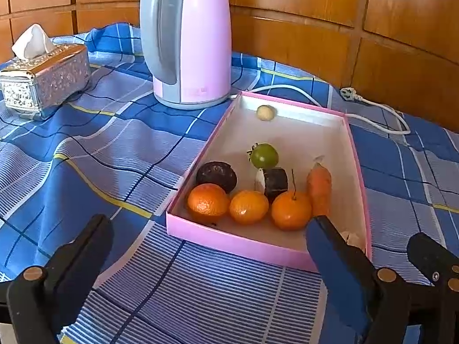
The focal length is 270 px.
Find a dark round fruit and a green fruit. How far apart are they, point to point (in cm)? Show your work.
Dark round fruit: pixel (217, 177), depth ≈ 28.2 cm
Green fruit: pixel (265, 155), depth ≈ 31.8 cm
Gap in the image plane ≈ 6.1 cm
Depth gap = 31.8 − 28.2 = 3.6 cm
Total distance = √(gap in the image plane² + depth gap²) = √(6.1² + 3.6²) = 7.1 cm
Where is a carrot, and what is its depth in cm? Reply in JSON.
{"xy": [319, 184], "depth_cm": 27.2}
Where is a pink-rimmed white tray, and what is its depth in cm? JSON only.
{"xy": [300, 120], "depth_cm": 44.1}
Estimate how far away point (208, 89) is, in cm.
44.3
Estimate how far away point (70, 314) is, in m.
0.06
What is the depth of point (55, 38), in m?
0.72
